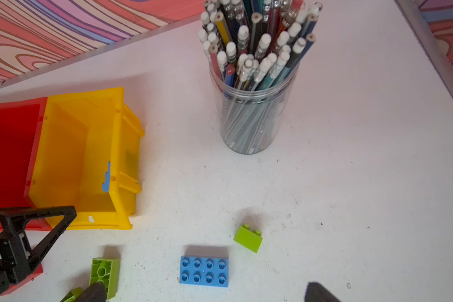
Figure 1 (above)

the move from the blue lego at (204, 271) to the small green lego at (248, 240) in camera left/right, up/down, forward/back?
Right by 55 millimetres, up by 42 millimetres, back by 12 millimetres

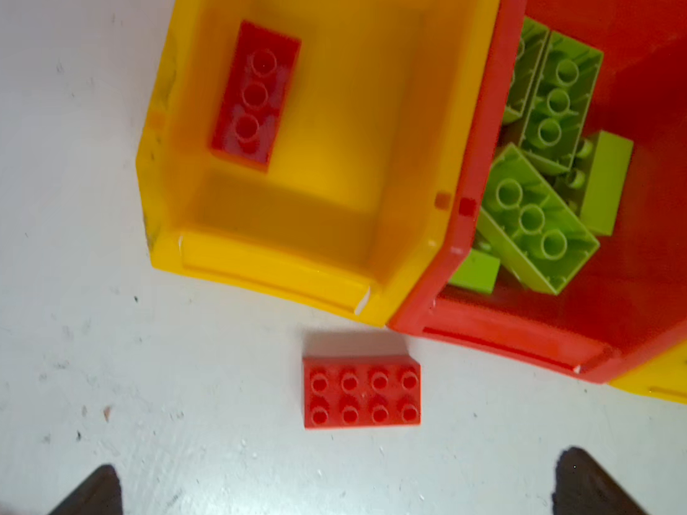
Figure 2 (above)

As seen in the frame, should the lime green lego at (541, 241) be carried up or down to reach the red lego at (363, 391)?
Down

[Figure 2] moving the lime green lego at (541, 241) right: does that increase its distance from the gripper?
Yes

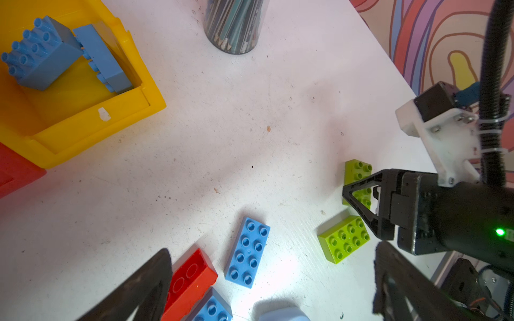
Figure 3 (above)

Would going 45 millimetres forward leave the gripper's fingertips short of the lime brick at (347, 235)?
Yes

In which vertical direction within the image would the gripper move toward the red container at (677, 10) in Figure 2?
Up

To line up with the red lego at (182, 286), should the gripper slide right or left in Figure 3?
Left

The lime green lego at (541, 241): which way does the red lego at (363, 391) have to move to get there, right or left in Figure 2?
Right

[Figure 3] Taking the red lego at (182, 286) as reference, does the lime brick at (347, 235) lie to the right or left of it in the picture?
Right

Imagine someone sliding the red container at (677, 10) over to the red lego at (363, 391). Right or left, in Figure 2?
Left

